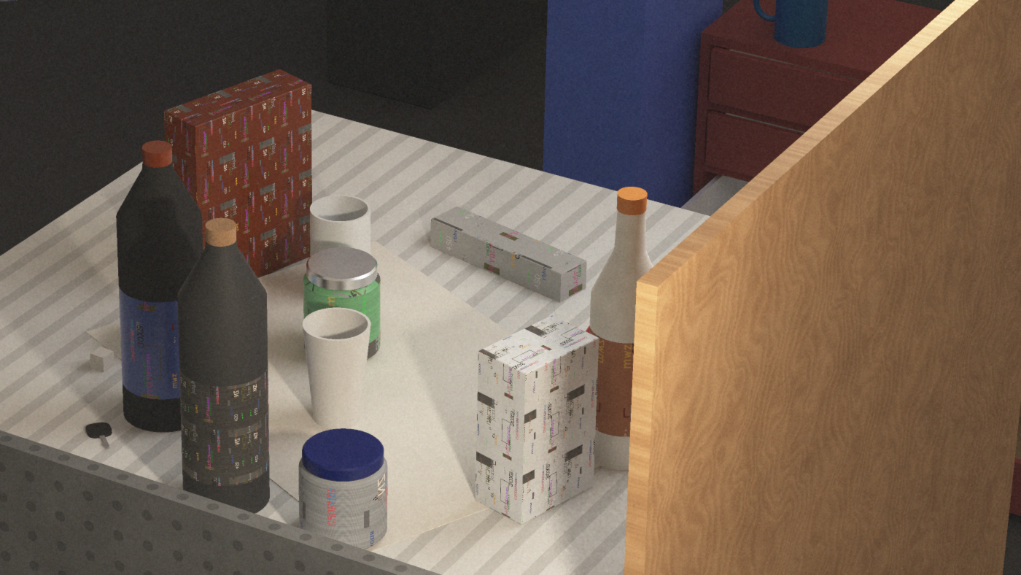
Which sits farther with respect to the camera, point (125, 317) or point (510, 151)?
point (510, 151)

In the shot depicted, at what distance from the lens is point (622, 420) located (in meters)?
3.534

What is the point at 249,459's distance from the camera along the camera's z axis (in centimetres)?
344.0

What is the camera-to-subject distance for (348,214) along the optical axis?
3879 millimetres

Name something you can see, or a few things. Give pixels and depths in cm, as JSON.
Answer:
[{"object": "bottle", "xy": [224, 375], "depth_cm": 338.4}, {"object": "box", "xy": [508, 254], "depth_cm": 390.7}]

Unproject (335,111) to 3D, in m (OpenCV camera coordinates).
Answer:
(-0.315, -0.318, 6.215)

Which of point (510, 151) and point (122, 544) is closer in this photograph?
point (122, 544)

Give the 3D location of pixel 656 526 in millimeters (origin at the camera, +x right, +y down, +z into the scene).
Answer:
(131, 213, 3075)

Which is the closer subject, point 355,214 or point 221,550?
point 221,550

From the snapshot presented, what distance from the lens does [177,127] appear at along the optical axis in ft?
12.407

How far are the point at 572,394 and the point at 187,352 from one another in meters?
0.387

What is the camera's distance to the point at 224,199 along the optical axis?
3829 mm

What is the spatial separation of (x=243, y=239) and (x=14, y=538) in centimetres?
70.1

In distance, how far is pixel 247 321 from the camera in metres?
3.366

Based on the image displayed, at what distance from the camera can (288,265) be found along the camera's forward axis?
3943mm

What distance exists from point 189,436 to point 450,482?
28.1 cm

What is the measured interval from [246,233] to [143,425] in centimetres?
34.5

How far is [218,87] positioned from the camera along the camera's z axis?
6.291 m
